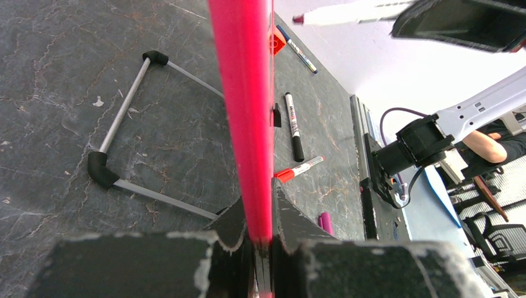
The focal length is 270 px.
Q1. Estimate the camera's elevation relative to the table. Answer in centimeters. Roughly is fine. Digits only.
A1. 18

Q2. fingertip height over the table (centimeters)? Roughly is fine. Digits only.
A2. 9

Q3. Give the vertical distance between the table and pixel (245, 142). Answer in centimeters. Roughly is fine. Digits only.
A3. 15

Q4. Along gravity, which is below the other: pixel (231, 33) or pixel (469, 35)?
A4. pixel (231, 33)

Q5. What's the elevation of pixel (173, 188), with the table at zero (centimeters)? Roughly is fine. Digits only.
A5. 0

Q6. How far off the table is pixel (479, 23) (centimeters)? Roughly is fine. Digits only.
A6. 22

